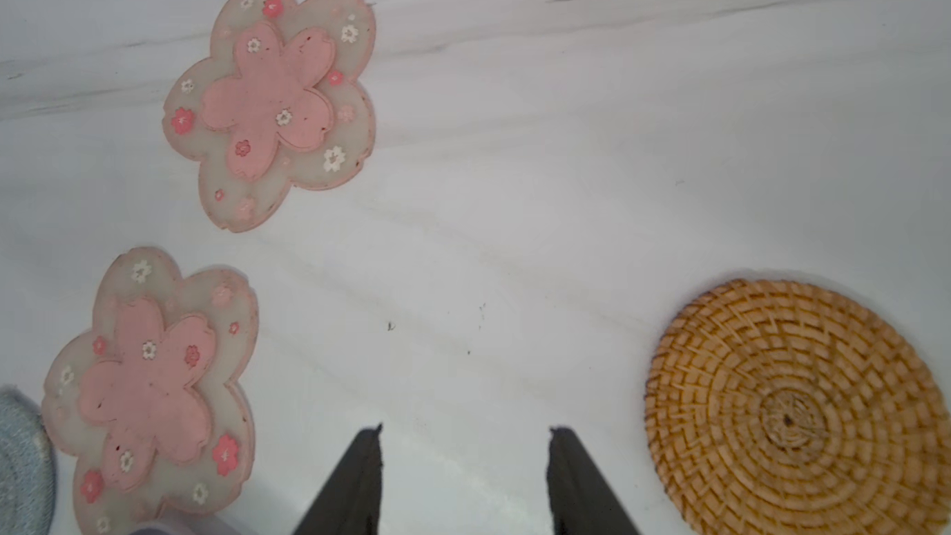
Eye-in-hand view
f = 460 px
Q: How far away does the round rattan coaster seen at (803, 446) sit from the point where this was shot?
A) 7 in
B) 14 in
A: A
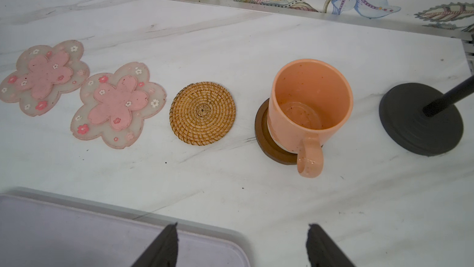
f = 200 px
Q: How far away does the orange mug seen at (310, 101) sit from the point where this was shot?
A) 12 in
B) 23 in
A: A
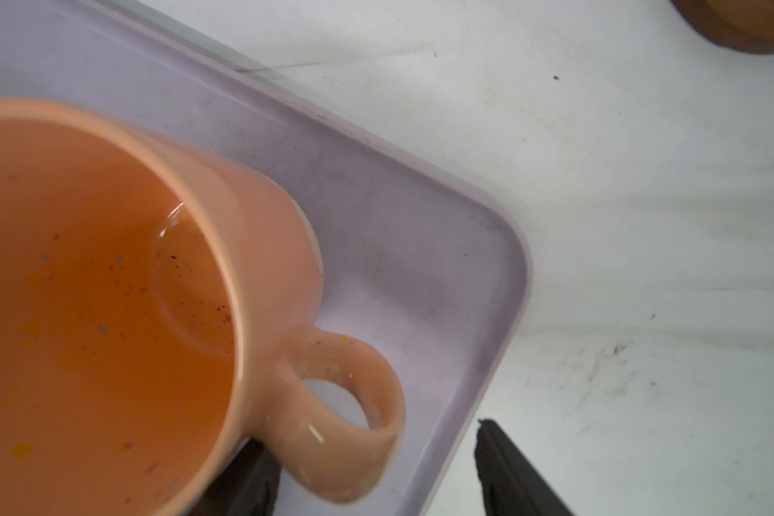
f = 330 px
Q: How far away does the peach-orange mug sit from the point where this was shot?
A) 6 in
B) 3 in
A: A
